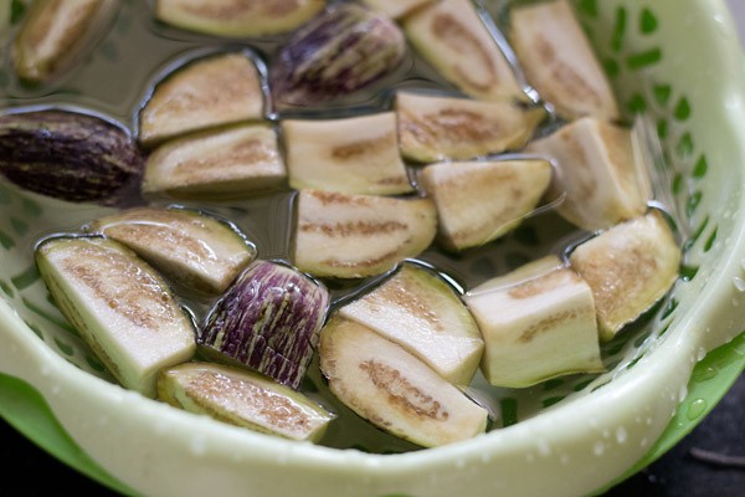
> Quick one: depth of the floating eggplant piece @ (242, 400)?
[a] 720 millimeters
[b] 2085 millimeters
[c] 423 millimeters
[d] 1225 millimeters
[c]
> Range to the striped purple eggplant @ (267, 322)?
[a] 818 millimeters
[b] 436 millimeters
[b]
> depth of the spot at (682, 245)
[a] 120 millimeters
[b] 242 millimeters
[c] 487 millimeters
[c]
